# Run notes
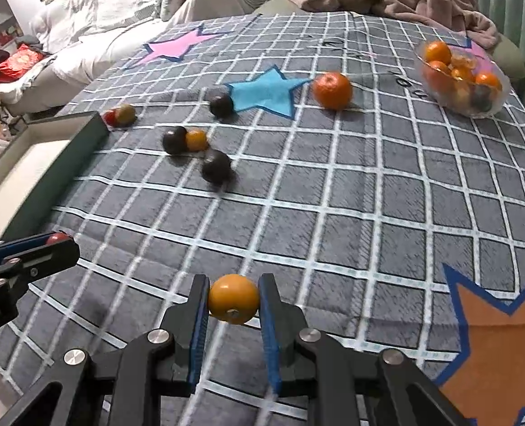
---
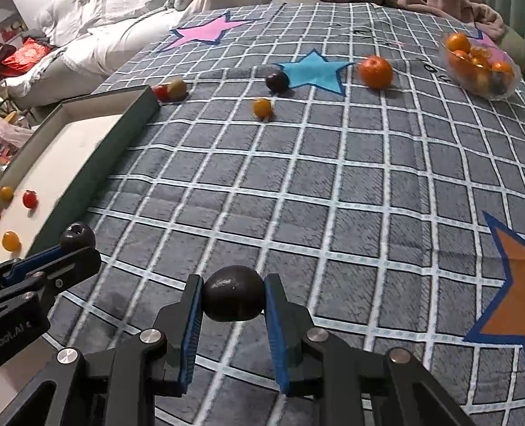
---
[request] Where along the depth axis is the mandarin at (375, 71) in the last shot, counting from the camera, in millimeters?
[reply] 254 mm
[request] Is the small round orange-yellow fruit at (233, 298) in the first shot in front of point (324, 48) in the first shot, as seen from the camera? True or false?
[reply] true
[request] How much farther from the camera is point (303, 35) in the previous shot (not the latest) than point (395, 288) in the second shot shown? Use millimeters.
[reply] 249 mm
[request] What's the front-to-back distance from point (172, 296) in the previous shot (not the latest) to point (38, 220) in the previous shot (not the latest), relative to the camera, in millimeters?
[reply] 57 mm
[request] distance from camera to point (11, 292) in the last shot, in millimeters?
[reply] 87 mm
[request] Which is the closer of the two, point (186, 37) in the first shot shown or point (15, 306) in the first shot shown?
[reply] point (15, 306) in the first shot shown
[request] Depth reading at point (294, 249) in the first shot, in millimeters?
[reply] 174 mm
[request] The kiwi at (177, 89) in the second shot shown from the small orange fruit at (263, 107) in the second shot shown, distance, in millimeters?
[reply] 130 mm
